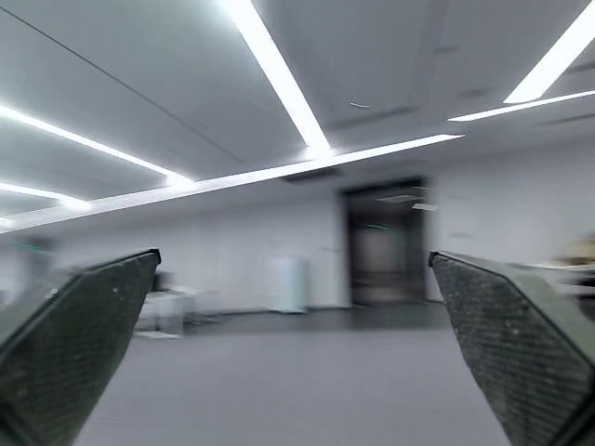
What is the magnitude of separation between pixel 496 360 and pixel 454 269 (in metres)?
0.024

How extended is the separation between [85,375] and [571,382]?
0.095m

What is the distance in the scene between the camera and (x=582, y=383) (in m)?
0.047

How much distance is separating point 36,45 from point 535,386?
2487mm

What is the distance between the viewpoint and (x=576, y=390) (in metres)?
0.048

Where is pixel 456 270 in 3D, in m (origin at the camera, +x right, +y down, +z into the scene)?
(0.044, 0.009, 0.078)

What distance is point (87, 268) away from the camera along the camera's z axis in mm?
66

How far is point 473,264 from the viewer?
7.2cm

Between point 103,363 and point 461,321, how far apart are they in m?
0.092

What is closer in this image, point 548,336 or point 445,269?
point 548,336

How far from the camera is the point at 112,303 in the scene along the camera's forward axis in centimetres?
6.9

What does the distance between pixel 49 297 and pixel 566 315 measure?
0.100m

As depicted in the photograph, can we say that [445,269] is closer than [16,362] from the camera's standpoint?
No

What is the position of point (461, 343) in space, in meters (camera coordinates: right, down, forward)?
(0.046, 0.029, 0.078)

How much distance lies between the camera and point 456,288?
0.078 m

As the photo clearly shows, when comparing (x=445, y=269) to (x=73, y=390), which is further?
(x=445, y=269)

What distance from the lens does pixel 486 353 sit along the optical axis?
6.8cm

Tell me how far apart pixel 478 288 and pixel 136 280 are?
0.299 ft

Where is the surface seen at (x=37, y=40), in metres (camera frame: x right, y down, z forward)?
(-1.481, -1.141, 1.572)

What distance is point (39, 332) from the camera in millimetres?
51

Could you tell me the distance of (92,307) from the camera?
6.2cm
